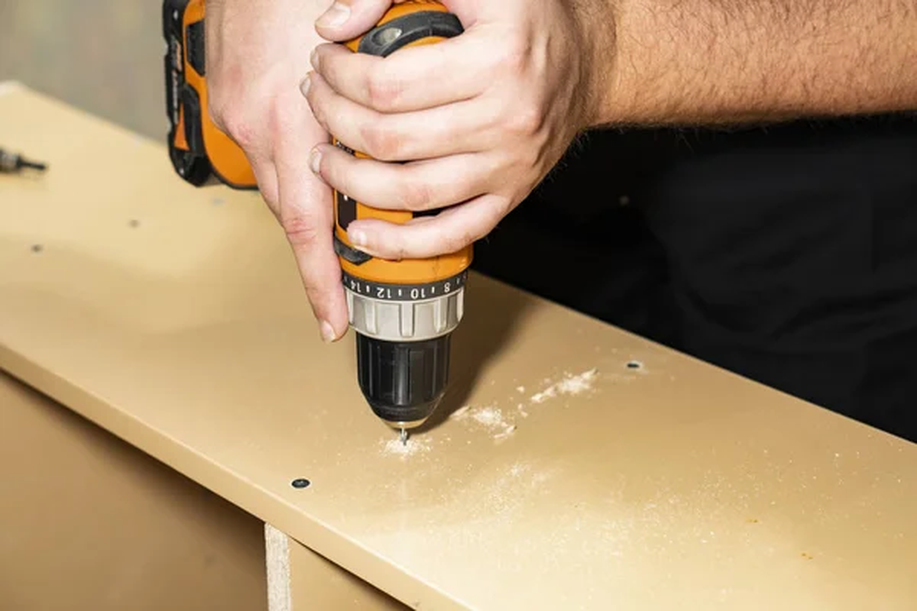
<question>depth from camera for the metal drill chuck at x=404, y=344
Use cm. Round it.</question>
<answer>86 cm.</answer>
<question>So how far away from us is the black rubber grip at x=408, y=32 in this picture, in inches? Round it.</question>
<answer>31 in.</answer>
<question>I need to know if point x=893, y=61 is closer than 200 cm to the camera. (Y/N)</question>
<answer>Y.</answer>
